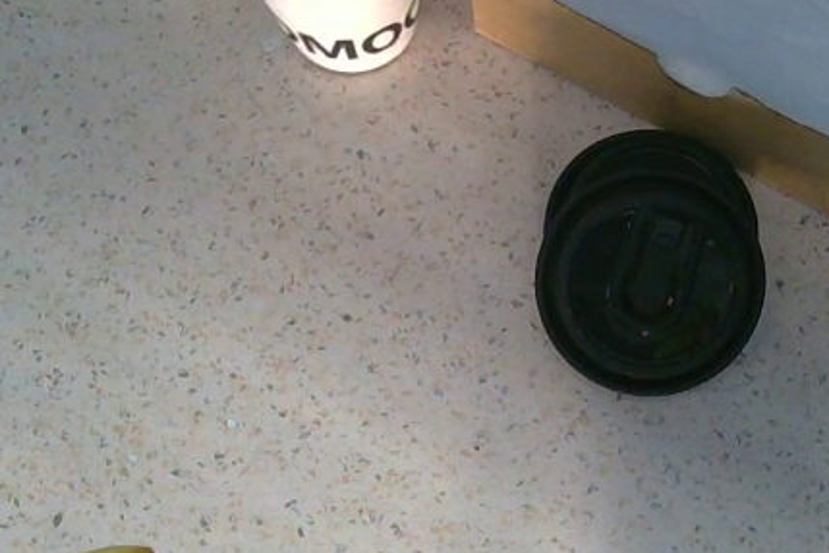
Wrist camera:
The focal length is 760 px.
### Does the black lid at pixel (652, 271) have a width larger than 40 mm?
yes

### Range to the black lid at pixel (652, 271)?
about 283 mm

